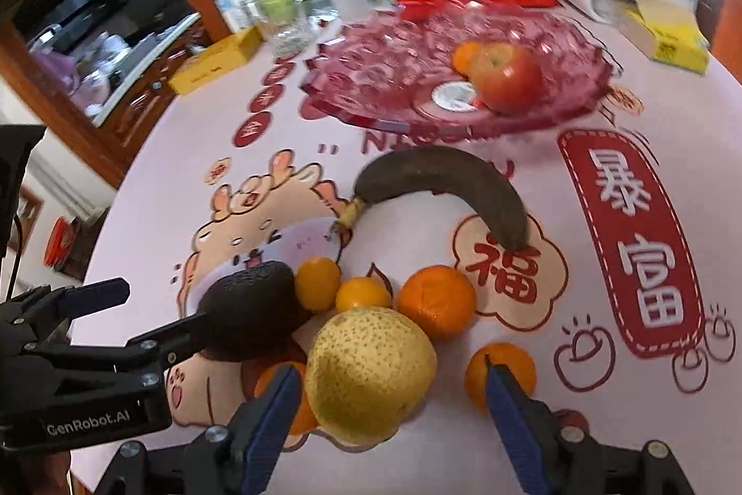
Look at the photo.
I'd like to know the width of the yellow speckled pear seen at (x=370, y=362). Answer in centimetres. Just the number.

5.4

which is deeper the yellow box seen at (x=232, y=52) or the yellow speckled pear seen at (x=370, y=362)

yellow box

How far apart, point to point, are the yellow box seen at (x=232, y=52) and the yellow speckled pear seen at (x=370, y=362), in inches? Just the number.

23.7

